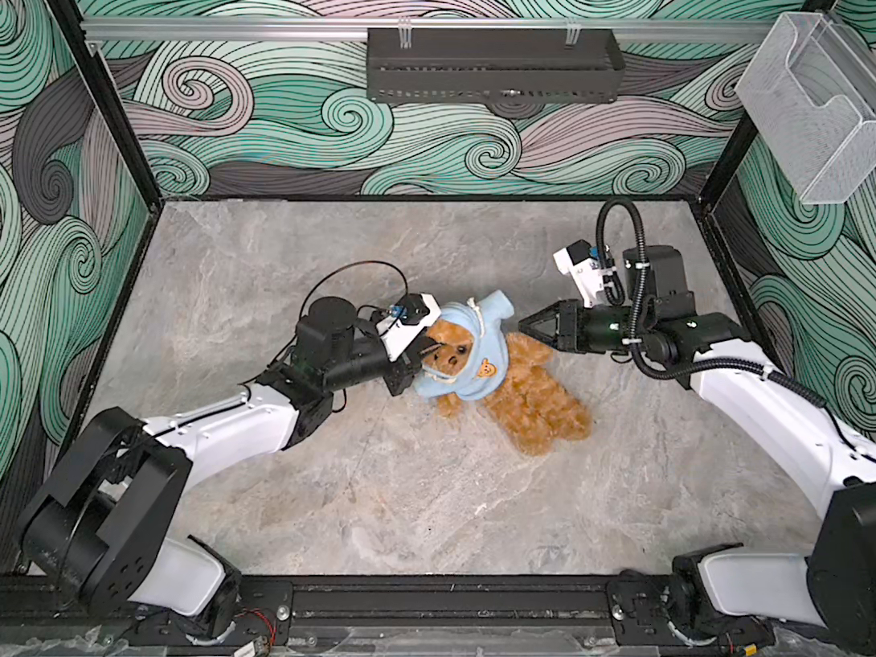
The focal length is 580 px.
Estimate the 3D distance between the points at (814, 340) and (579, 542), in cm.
53.0
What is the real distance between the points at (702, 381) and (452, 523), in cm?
42.2
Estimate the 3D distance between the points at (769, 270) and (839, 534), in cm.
76.2
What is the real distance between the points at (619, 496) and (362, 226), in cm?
66.7
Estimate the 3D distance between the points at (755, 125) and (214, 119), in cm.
96.0
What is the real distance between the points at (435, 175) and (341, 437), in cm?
57.5
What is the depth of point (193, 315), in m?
1.049
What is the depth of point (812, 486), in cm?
46.8
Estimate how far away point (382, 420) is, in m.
0.921
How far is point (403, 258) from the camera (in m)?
1.144
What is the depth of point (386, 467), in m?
0.877
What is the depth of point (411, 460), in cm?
88.4
